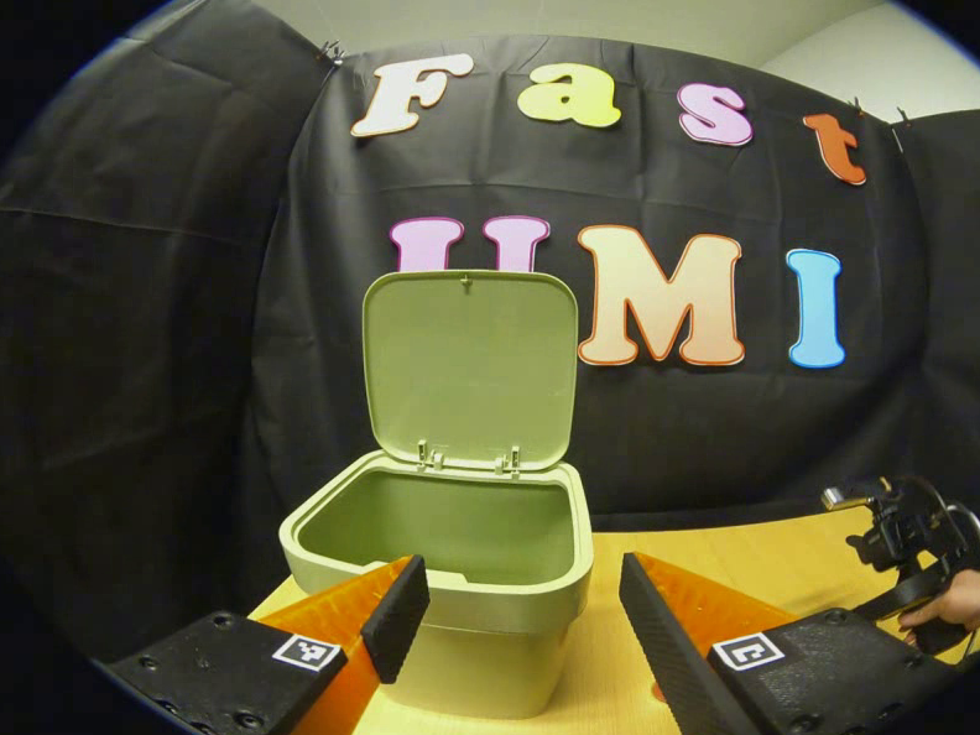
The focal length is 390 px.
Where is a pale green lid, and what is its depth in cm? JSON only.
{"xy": [470, 330], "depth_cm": 31.4}
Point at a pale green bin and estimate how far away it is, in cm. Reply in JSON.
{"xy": [459, 498], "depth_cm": 34.8}
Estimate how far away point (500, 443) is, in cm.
34.3
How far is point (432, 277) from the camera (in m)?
0.30
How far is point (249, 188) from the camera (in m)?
0.56
